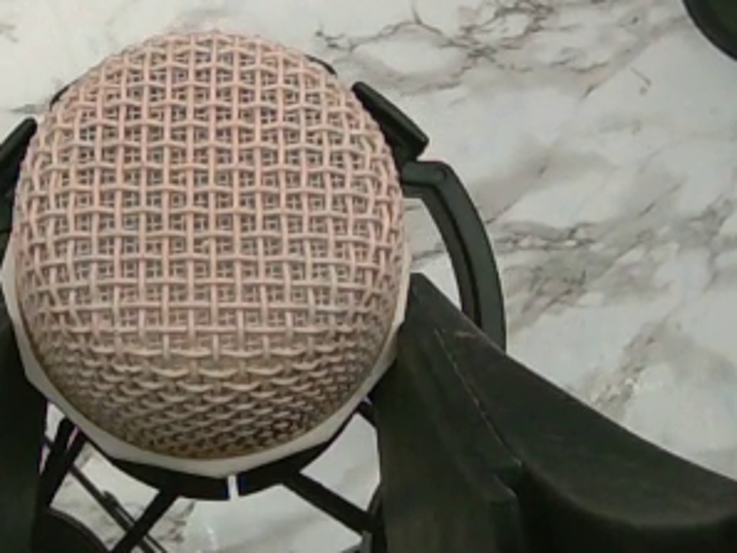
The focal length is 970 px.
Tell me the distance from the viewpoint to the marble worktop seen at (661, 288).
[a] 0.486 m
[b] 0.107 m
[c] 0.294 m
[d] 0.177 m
a

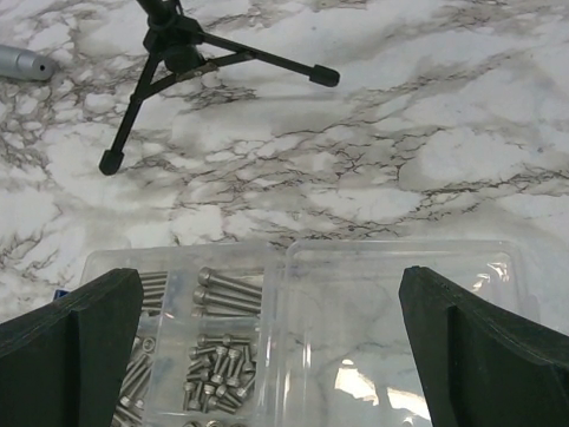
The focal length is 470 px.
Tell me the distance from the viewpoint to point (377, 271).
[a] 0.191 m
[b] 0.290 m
b

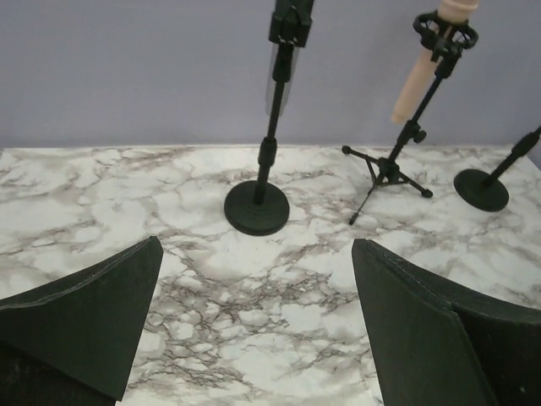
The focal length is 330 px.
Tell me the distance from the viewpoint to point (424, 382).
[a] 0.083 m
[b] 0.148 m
a

